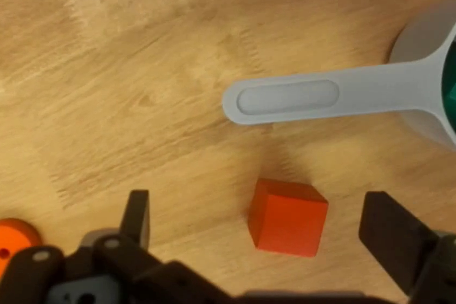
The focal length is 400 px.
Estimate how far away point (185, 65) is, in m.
0.21
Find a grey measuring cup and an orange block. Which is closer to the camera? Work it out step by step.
Grey measuring cup: pixel (396, 86), depth ≈ 15.8 cm
Orange block: pixel (288, 212), depth ≈ 20.5 cm
Compare the depths: 15.8 < 20.5
Answer: grey measuring cup
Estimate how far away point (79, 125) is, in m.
0.22
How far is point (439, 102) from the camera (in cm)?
16.0
